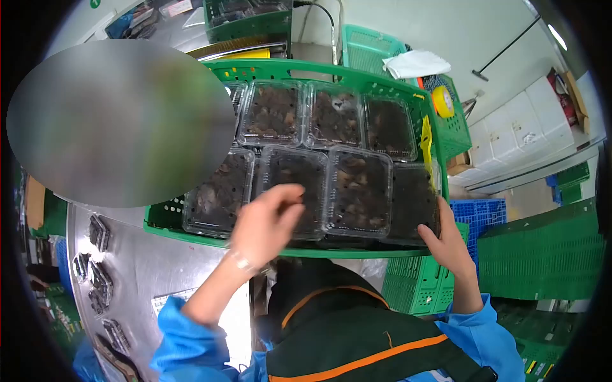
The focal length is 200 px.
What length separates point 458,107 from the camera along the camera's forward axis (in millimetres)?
688

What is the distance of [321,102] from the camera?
38.9cm

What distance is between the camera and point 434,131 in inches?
15.10

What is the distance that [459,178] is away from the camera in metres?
1.366

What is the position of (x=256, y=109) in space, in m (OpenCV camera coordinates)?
(-0.119, -0.167, 0.375)

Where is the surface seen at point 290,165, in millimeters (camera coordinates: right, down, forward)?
(-45, -45, 376)

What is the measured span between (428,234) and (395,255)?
2.60 inches

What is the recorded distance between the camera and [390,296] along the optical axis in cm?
112.9

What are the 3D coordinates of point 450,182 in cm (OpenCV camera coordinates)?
(123.8, -5.7, 145.5)

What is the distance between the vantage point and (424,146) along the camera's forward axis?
1.409 ft

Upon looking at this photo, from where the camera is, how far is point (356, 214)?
0.358 meters

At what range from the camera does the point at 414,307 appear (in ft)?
2.892

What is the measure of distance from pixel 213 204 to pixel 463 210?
190.8 centimetres

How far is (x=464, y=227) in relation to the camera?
3.333ft

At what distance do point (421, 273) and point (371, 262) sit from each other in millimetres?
453
